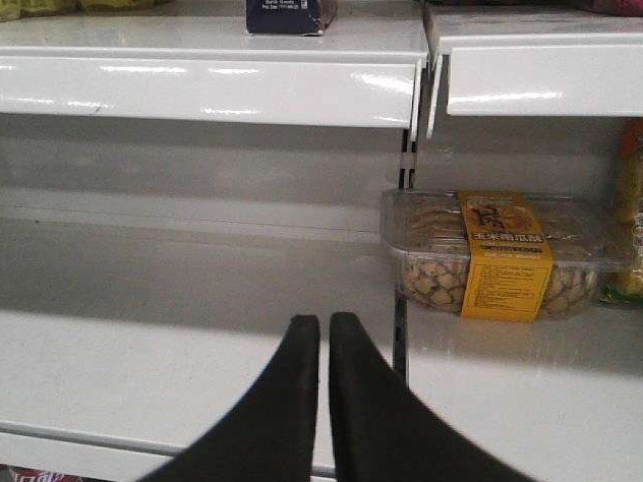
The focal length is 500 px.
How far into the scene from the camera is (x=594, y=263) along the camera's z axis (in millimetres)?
468

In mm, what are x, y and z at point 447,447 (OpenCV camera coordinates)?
(16, 27, 67)

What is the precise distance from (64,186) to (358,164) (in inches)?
16.41

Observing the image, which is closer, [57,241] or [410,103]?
[410,103]

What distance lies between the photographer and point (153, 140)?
65.2cm

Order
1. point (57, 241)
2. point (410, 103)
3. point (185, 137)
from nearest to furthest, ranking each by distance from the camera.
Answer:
point (410, 103) → point (185, 137) → point (57, 241)

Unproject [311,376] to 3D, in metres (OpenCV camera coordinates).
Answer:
(-0.002, 0.024, 0.089)

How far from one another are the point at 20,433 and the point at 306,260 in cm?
34.4

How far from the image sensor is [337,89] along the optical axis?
0.767 feet

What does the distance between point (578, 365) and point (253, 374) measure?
30.0 cm

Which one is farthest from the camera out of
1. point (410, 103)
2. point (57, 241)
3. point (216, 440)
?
point (57, 241)

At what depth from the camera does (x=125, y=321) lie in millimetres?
547

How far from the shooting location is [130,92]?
250mm

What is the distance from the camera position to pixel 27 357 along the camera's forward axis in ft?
1.649

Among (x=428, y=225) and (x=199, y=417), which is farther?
(x=428, y=225)

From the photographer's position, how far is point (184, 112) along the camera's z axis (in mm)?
248

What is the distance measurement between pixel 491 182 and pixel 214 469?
23.48 inches

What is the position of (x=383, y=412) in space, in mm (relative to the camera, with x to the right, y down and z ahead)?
(9, 26, 77)

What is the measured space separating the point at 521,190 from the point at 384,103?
1.409 ft

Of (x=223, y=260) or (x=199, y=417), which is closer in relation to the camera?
(x=199, y=417)

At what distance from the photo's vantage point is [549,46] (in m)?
0.207

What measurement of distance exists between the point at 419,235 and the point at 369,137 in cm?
15.6

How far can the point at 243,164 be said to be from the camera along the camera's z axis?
648 mm
